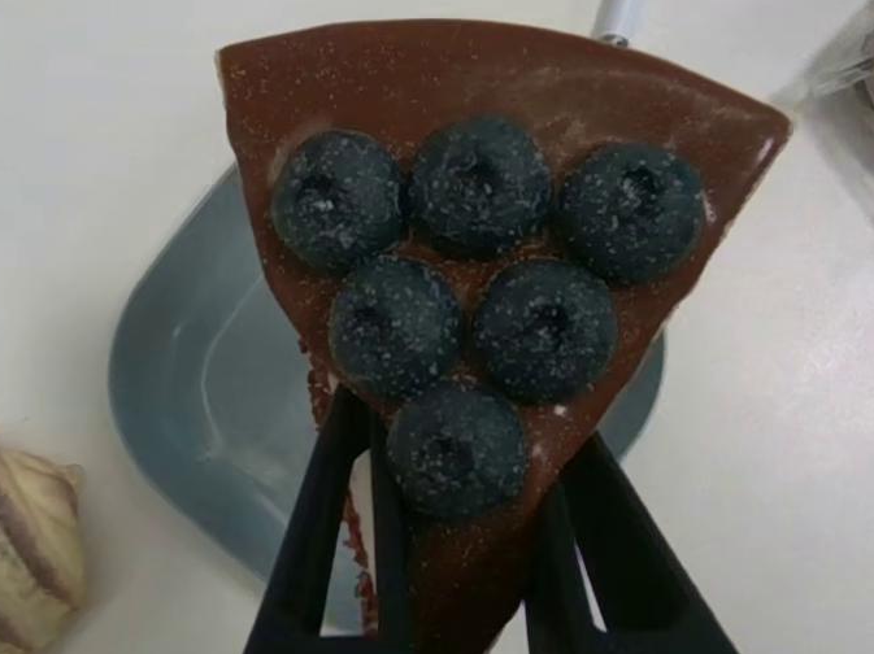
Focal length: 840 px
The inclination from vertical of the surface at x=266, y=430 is 87 degrees.
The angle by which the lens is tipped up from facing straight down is 10 degrees.
